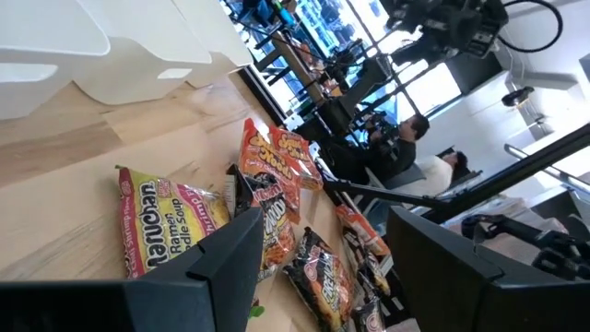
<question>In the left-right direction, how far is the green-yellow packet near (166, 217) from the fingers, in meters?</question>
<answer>Looks like 0.117 meters left.</answer>
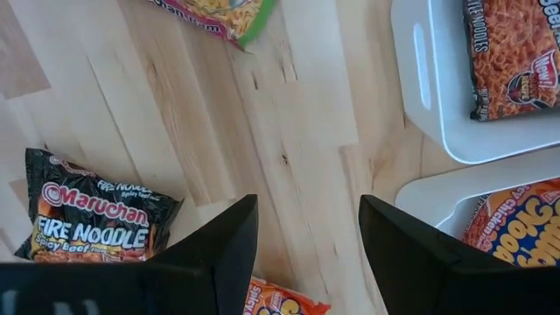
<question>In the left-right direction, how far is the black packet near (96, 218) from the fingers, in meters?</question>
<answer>Looks like 0.185 meters left.</answer>
